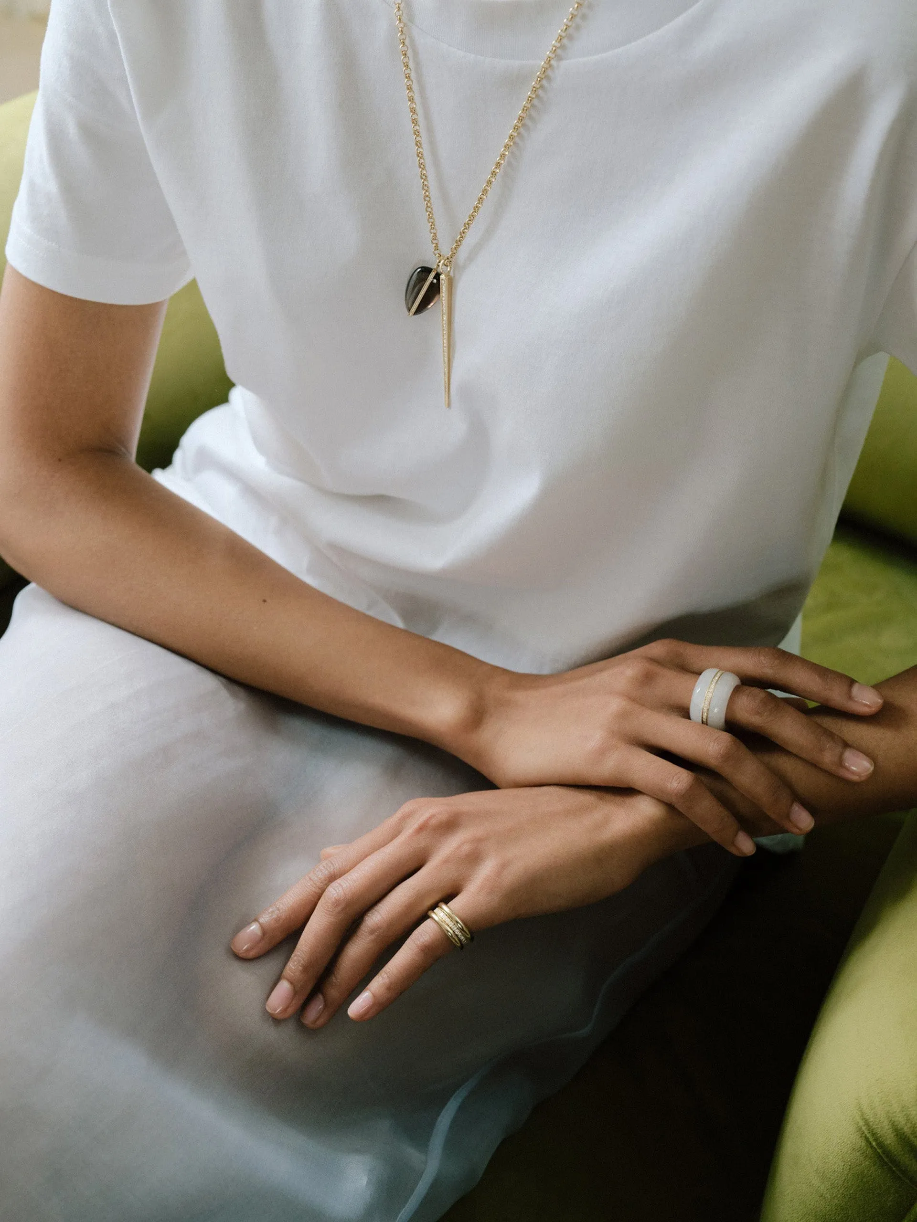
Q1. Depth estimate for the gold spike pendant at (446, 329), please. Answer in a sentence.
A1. The z-distance from the camera to the gold spike pendant at (446, 329) is 65.9 cm.

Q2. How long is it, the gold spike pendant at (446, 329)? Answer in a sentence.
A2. The actual length of the gold spike pendant at (446, 329) is close to 5.6 cm.

